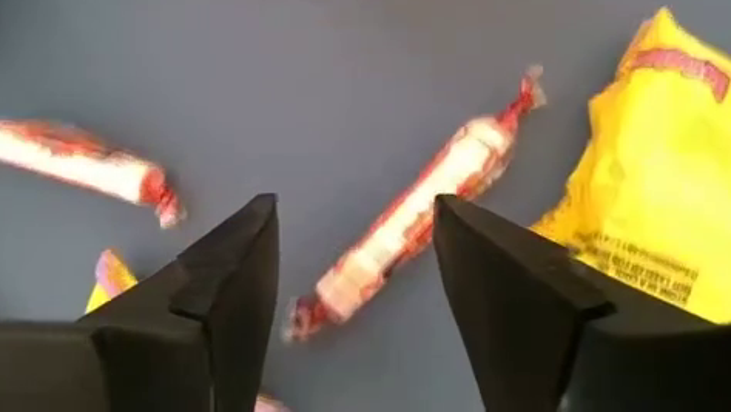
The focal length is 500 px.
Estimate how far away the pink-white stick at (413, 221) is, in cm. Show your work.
Real size ≈ 9.3 cm
Opposite edges: (301, 340), (541, 87)
Size in pixels = √((541 − 301)² + (340 − 87)²) = 349 px
Depth = focal length × real size ÷ size in pixels = 500 × 9.3 ÷ 349 = 13.3 cm
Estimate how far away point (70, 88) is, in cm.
16.8
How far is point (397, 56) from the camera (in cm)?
14.6
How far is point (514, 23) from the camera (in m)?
0.140
